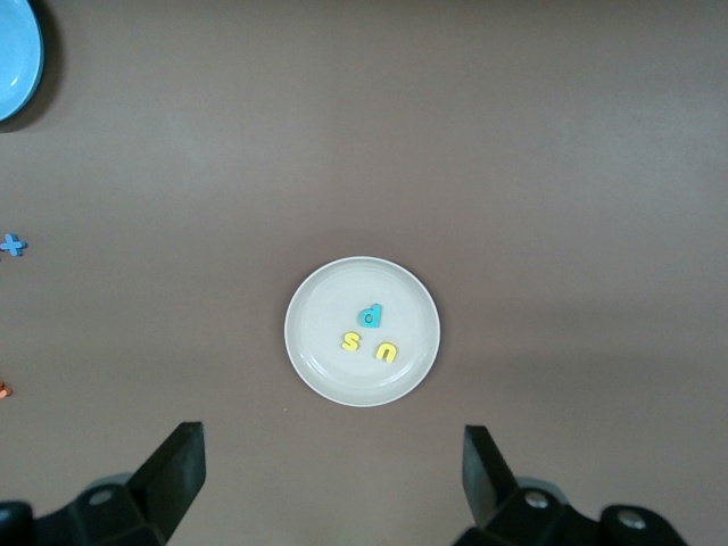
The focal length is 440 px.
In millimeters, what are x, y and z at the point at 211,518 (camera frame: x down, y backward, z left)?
(356, -639, 228)

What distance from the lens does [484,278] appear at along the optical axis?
569mm

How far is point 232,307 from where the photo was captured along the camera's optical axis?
0.589 meters

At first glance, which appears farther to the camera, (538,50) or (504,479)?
(538,50)

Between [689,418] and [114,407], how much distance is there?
0.792m

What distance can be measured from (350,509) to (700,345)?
522 mm

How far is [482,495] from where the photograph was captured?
123mm

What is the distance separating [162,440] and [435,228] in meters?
0.485

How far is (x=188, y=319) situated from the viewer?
1.949 ft

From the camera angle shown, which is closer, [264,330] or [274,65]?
[274,65]

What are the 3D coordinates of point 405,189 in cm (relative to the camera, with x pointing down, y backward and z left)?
(-10.8, -55.6, -4.9)

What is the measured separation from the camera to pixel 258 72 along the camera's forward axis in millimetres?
542

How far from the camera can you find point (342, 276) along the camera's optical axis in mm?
567

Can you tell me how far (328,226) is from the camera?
1.862 feet

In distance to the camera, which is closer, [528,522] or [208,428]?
[528,522]

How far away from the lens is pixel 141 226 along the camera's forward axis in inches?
22.75

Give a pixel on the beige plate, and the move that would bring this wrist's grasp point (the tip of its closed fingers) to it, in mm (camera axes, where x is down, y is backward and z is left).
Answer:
[313, 364], offset (60, -421, 60)

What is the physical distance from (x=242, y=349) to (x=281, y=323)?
66 mm
